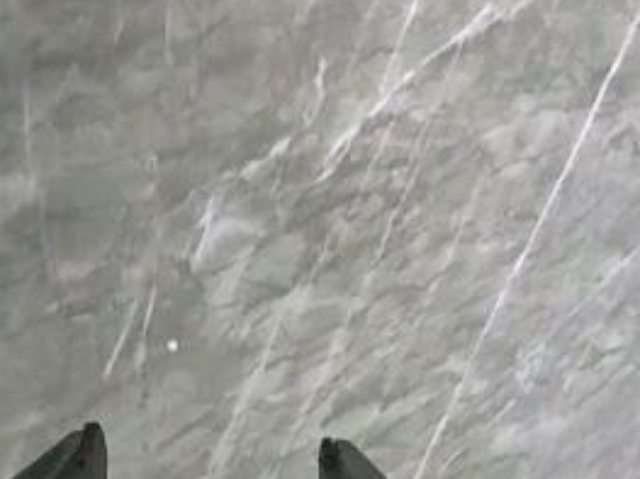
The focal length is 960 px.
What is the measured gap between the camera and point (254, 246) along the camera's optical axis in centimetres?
28.7

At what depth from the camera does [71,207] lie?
24.4 centimetres

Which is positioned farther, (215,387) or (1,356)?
(215,387)

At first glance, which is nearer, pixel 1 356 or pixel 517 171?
pixel 1 356

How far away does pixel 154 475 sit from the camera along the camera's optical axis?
29.3 cm

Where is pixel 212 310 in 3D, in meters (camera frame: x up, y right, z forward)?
(-0.022, -0.032, 0.285)

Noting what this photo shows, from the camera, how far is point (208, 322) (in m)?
0.286

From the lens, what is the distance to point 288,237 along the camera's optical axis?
29.4cm

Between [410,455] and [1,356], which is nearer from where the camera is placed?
[1,356]

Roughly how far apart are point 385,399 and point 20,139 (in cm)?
17.5

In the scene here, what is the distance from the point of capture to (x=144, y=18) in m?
0.241

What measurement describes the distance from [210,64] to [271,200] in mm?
47

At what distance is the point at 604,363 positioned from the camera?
438 millimetres

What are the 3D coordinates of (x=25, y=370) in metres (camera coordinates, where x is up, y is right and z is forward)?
(-0.036, -0.080, 0.251)

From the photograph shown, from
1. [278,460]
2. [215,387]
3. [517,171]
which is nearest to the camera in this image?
[215,387]

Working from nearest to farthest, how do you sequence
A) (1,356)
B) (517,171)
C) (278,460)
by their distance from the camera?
(1,356) → (278,460) → (517,171)

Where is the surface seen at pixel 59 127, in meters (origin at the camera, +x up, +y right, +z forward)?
(0.027, -0.065, 0.235)

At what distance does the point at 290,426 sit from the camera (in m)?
0.324

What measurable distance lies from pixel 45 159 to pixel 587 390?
0.954ft

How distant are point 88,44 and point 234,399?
0.124 meters

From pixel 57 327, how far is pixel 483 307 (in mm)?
175

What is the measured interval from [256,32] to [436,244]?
0.111 m

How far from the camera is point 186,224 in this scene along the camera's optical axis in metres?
0.269
